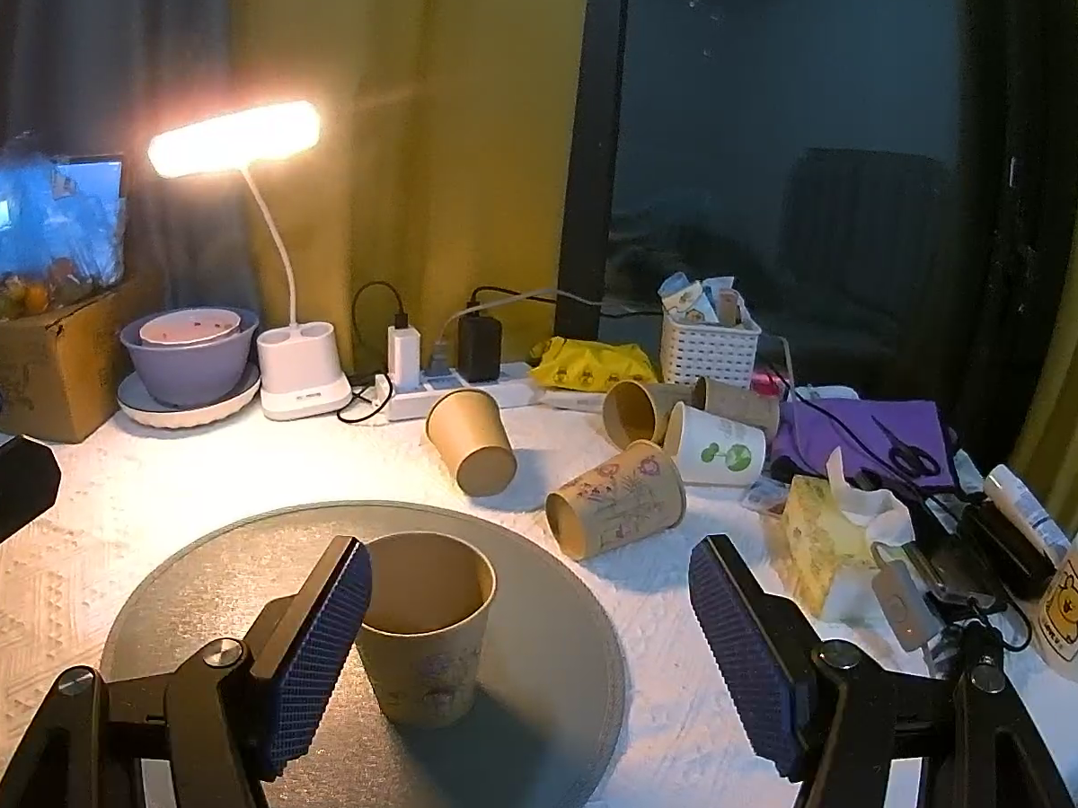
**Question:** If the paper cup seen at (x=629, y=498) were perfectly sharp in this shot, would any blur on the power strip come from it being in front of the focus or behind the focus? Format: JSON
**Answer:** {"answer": "behind the focus"}

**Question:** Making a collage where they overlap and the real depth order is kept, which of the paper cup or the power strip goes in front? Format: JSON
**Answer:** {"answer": "the paper cup"}

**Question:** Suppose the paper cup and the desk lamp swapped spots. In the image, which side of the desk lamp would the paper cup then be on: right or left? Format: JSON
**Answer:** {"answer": "left"}

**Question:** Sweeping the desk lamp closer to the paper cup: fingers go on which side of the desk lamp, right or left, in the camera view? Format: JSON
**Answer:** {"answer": "left"}

